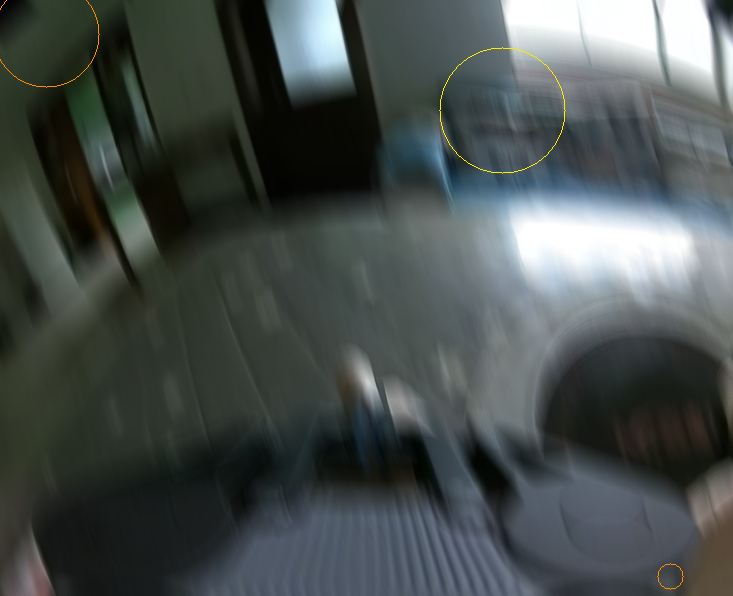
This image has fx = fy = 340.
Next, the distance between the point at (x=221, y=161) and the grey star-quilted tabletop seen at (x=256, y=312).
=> Around 2193 mm.
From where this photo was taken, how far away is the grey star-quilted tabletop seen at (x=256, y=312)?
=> Around 335 mm.
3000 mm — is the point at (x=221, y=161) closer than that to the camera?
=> Yes.
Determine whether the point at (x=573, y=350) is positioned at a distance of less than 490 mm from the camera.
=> Yes.
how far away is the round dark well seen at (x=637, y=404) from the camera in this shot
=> Around 183 mm.
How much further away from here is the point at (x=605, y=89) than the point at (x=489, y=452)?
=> Around 1225 mm.
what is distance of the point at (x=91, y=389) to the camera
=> Around 292 mm.
